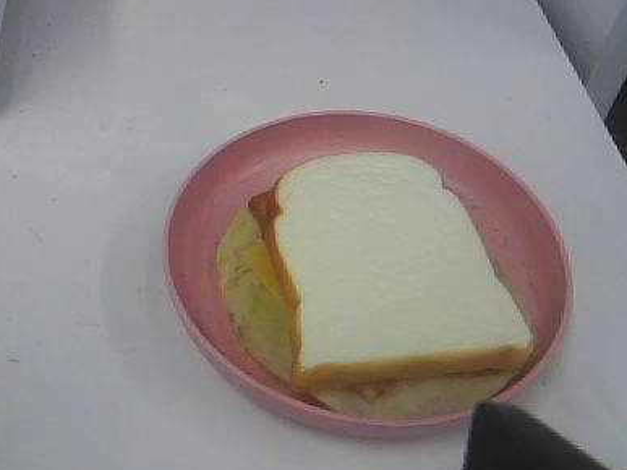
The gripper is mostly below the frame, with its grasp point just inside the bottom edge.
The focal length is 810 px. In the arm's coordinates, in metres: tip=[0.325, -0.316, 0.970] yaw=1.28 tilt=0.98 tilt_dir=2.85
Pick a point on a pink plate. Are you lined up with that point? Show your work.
Pink plate: at (206, 206)
Going straight down, the gripper lands: below the image
Error right in the image ≈ -0.004 m
Error up in the image ≈ 0.239 m
Image right, in the arm's axes = (cos(yaw), sin(yaw)) = (cos(1.28), sin(1.28)) = (0.287, 0.958)
Image up, in the arm's axes = (-sin(yaw), cos(yaw)) = (-0.958, 0.287)
Move = error right × image right + error up × image up = -0.004 × (0.287, 0.958) + 0.239 × (-0.958, 0.287) = (-0.230, 0.065) m
Target = tip + move = (0.325, -0.316) + (-0.230, 0.065) = (0.095, -0.251) m
Distance to move = √((-0.230)² + 0.065²) = 0.239 m
Lined up (within 0.02 m)? 0.239 ≥ 0.02, so no
